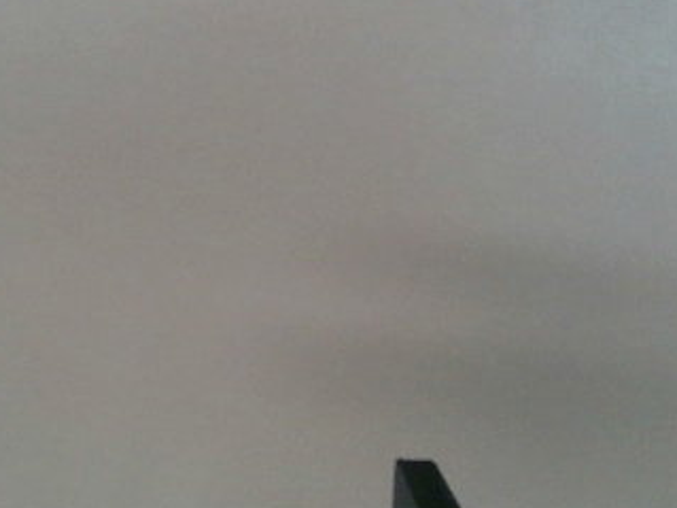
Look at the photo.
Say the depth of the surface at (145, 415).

~61.2 cm.

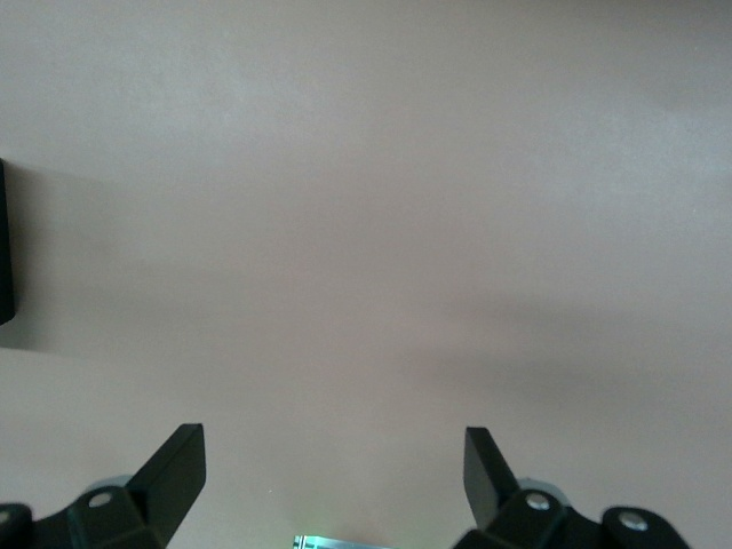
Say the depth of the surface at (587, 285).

~57.8 cm.

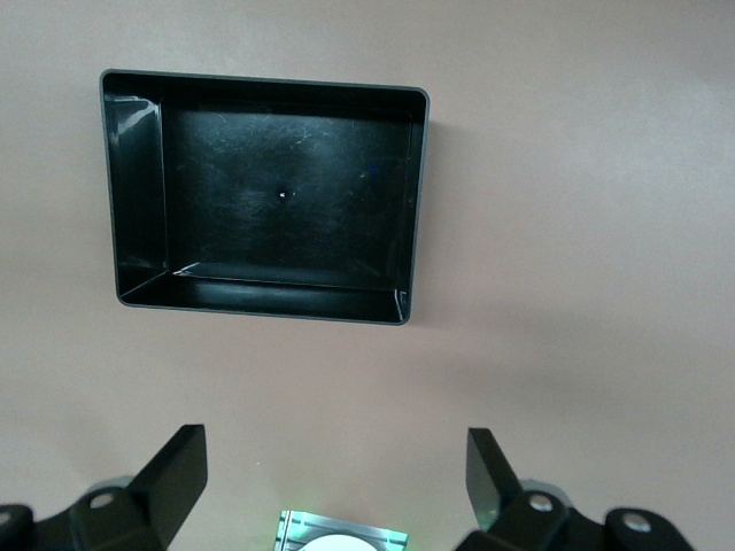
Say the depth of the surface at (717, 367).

~57.7 cm.

